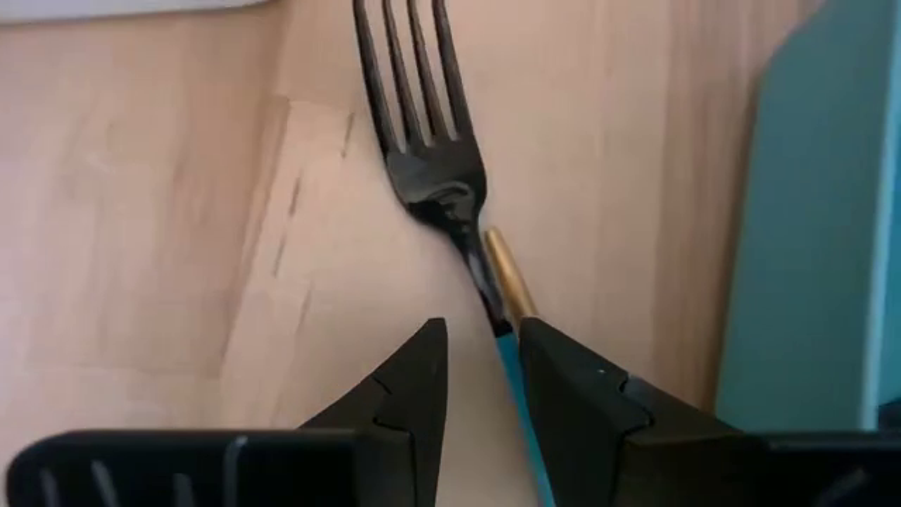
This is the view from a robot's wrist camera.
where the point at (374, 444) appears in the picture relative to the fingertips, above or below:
Below.
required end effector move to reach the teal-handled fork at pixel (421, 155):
Left 1.7 centimetres, up 3.8 centimetres, forward 2.5 centimetres.
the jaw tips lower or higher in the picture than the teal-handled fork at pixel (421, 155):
Lower.
